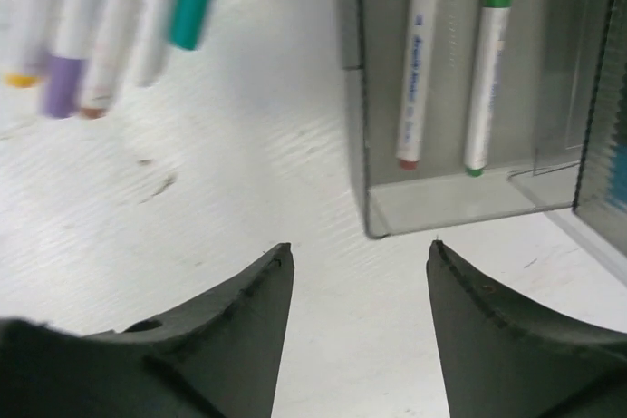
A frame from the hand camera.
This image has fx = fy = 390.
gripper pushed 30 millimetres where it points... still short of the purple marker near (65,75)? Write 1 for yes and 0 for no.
1
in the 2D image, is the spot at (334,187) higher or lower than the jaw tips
higher
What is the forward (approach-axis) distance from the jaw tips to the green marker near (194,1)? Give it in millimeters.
96
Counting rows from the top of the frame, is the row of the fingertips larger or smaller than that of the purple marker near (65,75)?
larger
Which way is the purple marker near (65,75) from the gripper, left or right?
left
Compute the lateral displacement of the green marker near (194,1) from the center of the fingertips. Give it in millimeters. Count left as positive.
+73
